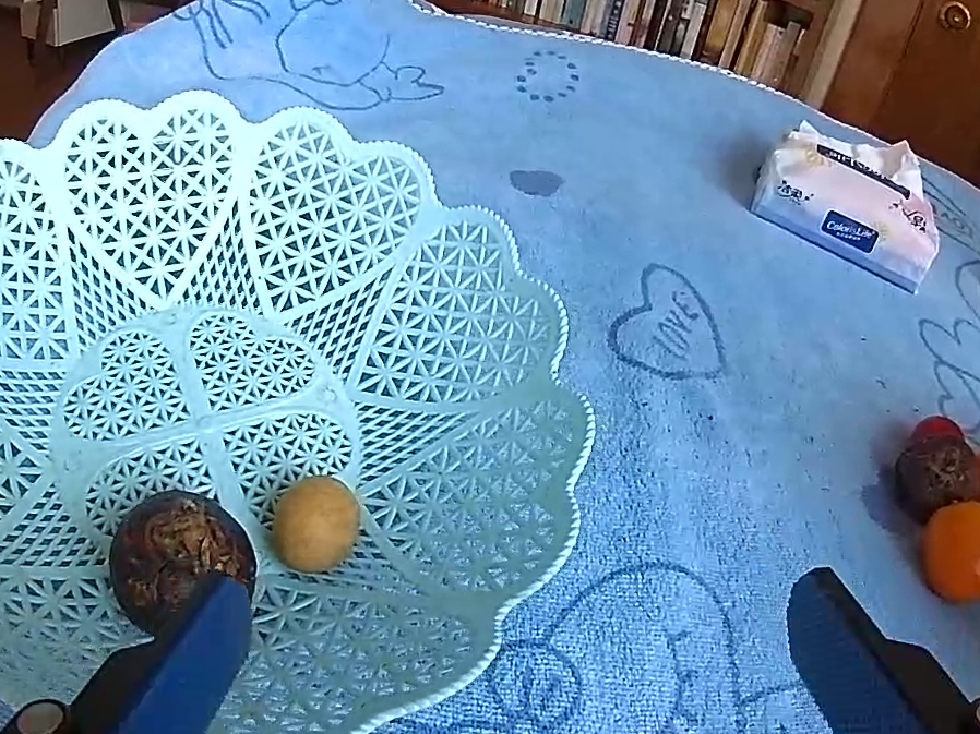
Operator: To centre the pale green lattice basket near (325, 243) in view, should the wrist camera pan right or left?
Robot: left
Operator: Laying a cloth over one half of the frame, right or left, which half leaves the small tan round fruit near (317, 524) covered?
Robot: left
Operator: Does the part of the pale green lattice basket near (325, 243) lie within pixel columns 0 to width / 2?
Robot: yes
